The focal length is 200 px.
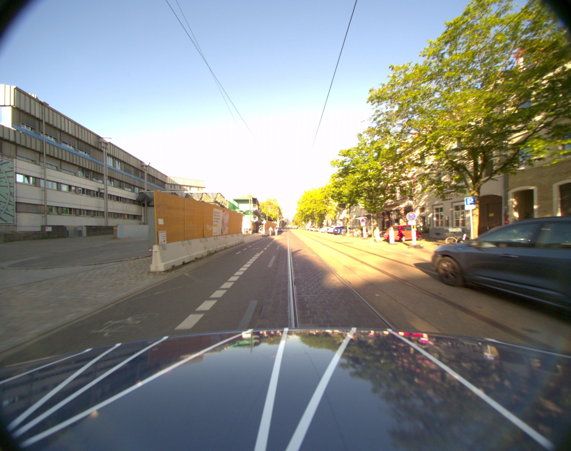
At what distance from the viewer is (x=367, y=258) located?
10409 mm

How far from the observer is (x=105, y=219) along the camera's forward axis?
31.0 meters

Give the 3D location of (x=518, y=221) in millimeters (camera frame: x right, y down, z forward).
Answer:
(15586, -395, 13474)

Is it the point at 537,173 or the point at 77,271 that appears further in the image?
the point at 537,173

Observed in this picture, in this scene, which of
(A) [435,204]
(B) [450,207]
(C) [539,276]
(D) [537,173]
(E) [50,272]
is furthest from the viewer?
(A) [435,204]

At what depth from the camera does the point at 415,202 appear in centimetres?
2368

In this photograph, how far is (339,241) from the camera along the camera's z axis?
22.5 m

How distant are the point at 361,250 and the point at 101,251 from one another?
57.2 feet

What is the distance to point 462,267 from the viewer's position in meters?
4.34

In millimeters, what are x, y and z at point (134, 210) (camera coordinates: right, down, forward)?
(-30349, -3344, 39864)

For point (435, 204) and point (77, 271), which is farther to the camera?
point (435, 204)

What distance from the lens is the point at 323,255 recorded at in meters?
11.7

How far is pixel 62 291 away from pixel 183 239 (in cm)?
409

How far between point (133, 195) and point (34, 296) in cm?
4290

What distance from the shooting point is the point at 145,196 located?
139 ft

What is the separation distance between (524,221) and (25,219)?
4412 cm

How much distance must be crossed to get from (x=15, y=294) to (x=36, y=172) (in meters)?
27.6

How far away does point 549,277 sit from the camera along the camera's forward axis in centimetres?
299

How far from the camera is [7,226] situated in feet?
64.1

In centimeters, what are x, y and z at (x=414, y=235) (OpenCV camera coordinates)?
(1161, 66, 1814)

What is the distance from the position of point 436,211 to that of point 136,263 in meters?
25.3

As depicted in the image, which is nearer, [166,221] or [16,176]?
[166,221]

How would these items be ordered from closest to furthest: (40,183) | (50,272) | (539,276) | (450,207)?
(539,276), (50,272), (450,207), (40,183)
